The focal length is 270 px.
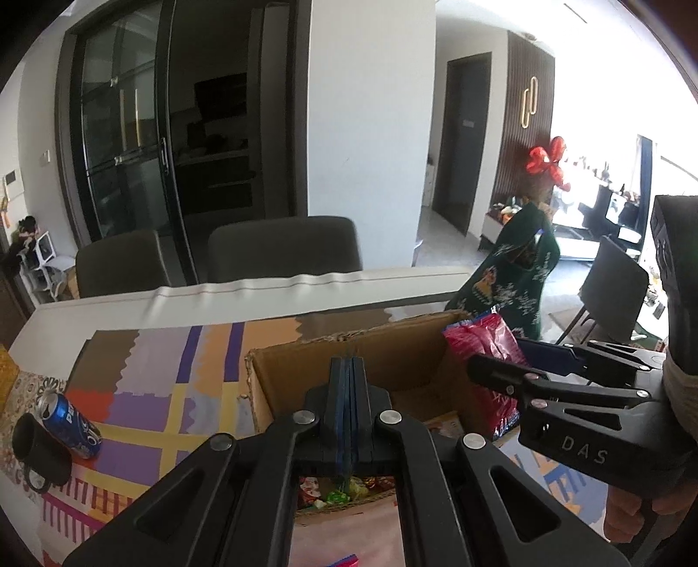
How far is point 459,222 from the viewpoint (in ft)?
9.461

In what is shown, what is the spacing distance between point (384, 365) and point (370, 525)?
190 mm

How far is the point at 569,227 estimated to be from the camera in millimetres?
2276

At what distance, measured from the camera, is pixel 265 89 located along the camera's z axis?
1011mm

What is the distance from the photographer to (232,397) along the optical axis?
34.0 centimetres

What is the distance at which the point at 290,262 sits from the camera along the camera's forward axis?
23.96 inches

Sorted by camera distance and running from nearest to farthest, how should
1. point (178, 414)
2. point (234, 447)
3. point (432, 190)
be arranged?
1. point (234, 447)
2. point (178, 414)
3. point (432, 190)

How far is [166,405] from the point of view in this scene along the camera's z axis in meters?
0.311

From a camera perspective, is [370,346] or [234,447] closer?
[234,447]

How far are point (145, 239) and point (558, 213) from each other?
3320 millimetres

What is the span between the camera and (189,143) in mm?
2557

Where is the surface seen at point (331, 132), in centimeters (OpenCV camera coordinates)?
(-6.6, -73.5, 104.3)

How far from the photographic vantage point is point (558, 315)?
1630mm

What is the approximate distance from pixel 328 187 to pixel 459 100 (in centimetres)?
273.3

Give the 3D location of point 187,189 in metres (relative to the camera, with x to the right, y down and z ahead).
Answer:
(-1.930, -1.298, 2.664)

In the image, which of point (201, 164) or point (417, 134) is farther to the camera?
point (201, 164)

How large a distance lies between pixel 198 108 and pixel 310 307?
3.409m

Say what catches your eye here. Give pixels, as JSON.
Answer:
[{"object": "loose red wrapper", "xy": [343, 561]}, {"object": "black mug", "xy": [37, 452]}, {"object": "blue Pepsi can", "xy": [70, 421]}]
